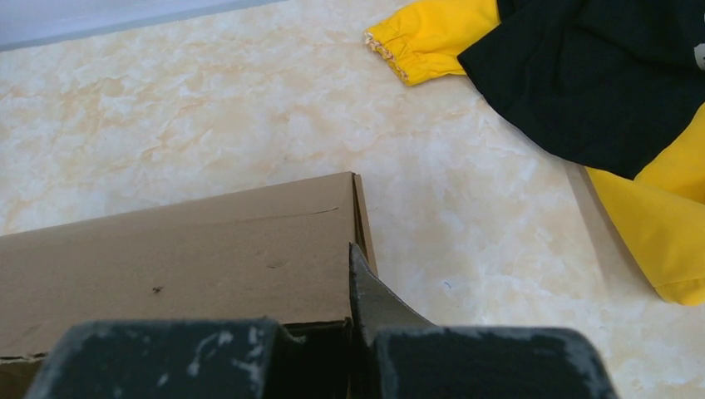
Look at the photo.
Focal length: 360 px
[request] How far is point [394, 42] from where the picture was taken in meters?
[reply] 0.360
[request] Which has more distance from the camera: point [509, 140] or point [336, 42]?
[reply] point [336, 42]
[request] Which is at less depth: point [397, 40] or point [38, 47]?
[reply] point [397, 40]
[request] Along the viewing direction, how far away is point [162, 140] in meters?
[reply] 0.380
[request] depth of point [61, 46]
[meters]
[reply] 0.434
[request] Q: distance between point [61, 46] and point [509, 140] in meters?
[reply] 0.529
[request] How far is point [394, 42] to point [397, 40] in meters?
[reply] 0.005
